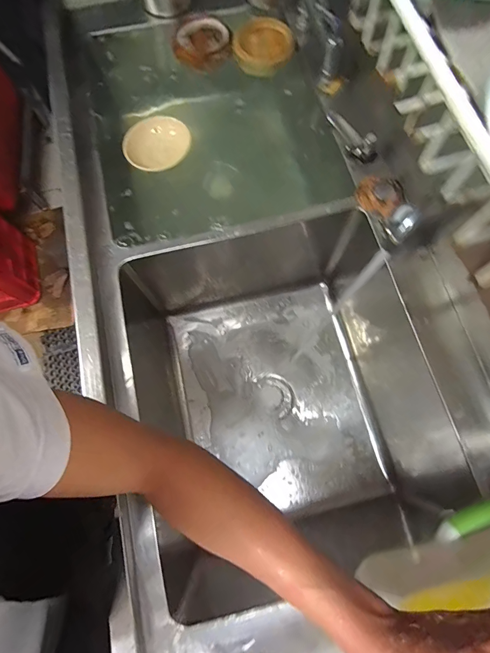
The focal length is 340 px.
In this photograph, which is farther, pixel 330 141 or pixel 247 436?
pixel 247 436

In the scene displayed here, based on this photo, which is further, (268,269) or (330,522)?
(268,269)

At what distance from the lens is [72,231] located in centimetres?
65.5

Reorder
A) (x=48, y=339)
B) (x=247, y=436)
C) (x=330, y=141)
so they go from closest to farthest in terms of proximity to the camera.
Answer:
(x=330, y=141) → (x=247, y=436) → (x=48, y=339)

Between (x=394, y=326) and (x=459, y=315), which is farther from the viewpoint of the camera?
(x=394, y=326)

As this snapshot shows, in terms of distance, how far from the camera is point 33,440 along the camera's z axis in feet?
0.684

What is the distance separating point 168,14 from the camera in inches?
35.27

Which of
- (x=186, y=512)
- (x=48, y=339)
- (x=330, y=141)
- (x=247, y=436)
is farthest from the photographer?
(x=48, y=339)

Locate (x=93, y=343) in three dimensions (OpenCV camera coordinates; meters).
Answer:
(-0.264, 0.030, 0.590)

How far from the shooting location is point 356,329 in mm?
1035

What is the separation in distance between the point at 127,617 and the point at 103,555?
15.0 centimetres

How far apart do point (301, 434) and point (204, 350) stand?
0.361 m

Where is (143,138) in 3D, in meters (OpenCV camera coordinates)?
(-0.232, -0.430, 0.775)

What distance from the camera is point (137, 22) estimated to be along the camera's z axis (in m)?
0.895

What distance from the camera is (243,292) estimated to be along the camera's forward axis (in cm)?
101.4

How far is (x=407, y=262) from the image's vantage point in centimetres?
65.7

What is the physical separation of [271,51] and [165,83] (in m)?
0.294

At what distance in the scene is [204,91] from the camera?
90.8 cm

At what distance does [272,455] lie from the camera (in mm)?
907

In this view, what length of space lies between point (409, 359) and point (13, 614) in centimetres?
95.2

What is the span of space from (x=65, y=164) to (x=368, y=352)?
90.5cm

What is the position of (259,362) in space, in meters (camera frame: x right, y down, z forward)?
(0.043, 0.105, 0.990)

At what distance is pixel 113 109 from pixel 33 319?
113.6cm
